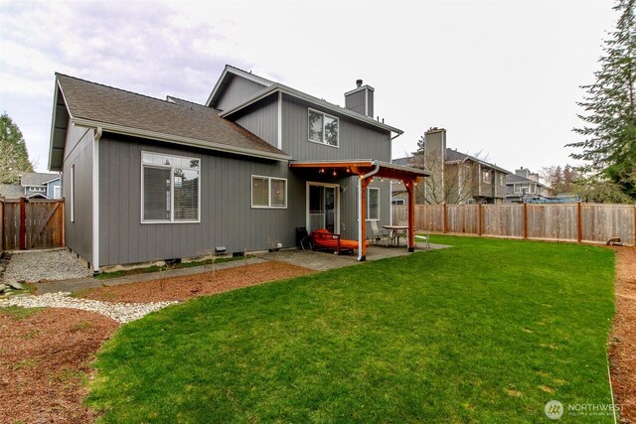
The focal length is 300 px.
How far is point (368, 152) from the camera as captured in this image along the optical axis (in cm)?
1360

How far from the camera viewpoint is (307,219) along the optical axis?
35.6 feet

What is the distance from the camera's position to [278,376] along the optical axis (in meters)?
2.73

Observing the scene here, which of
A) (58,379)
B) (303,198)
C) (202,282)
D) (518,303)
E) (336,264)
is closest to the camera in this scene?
(58,379)

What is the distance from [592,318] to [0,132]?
54.6 metres

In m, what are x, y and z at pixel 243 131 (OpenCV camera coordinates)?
(-2.71, -2.95, 10.97)

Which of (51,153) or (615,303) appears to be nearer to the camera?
(615,303)

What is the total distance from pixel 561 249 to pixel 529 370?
1076 cm

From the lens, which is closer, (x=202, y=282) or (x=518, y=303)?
(x=518, y=303)

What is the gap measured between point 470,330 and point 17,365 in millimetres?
4917

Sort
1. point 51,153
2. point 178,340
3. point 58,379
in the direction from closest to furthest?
point 58,379 → point 178,340 → point 51,153

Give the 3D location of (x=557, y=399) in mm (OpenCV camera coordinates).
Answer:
(2005, 1569, 2500)

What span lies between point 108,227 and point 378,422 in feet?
22.5

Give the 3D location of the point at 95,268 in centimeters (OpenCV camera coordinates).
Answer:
(-482, 123, 649)

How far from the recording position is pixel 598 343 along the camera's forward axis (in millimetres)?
3582

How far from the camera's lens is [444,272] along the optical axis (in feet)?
23.3

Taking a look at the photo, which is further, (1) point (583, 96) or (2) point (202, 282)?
(1) point (583, 96)

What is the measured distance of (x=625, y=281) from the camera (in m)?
6.74

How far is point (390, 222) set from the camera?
14398 mm

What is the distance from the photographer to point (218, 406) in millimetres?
2312

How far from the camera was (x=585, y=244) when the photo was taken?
1245 cm

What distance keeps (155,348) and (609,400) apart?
14.0ft

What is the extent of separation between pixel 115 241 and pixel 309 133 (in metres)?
7.10
